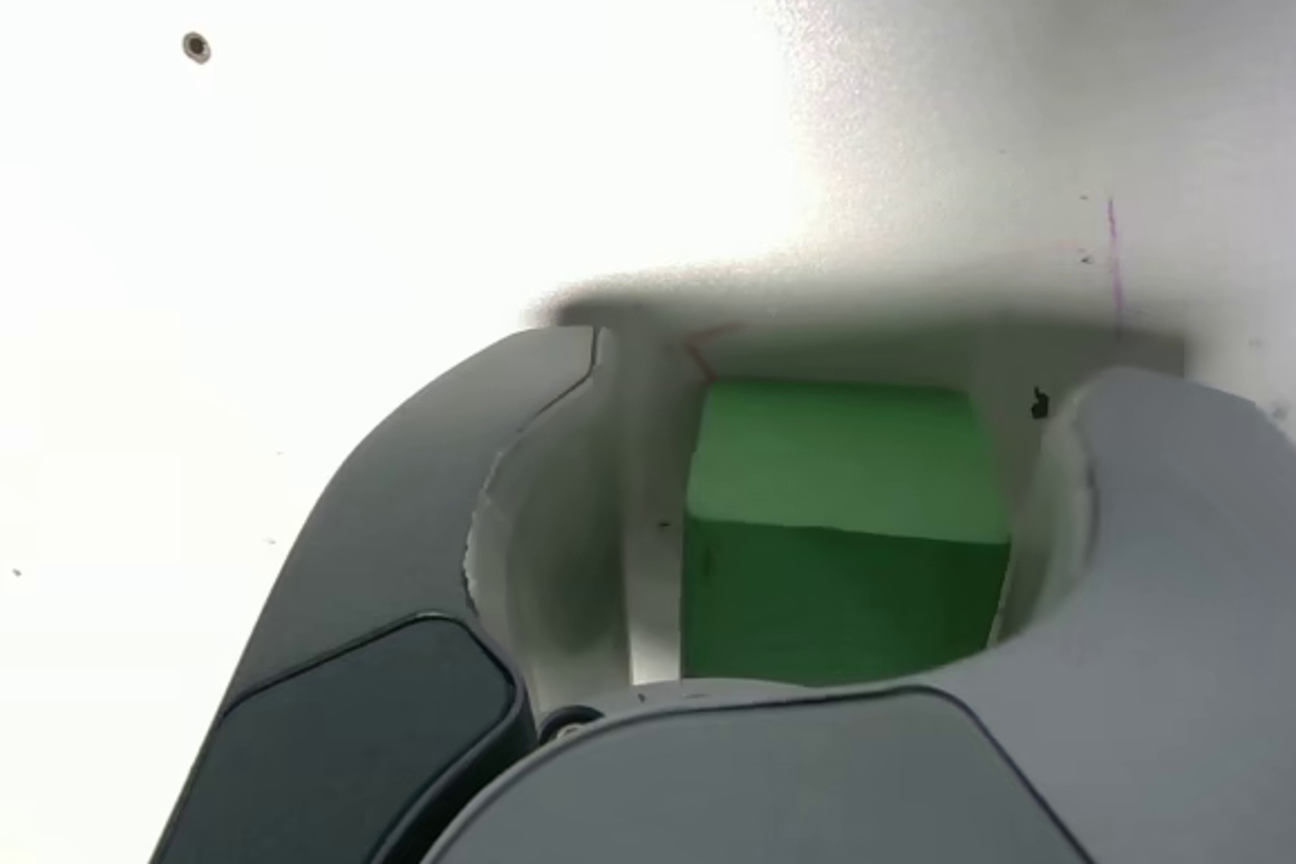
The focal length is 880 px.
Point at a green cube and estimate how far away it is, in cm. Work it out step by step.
Location: (847, 529)
Edges: (685, 529), (1007, 540)
Span in pixels = √((1007 − 685)² + (540 − 529)²) = 322 px
True span ≈ 3.8 cm
Depth = focal length × true span / span in pixels = 880 × 3.8 / 322 = 10.4 cm
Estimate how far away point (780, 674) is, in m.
0.117
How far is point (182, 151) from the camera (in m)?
0.142
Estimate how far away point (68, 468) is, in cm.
18.3
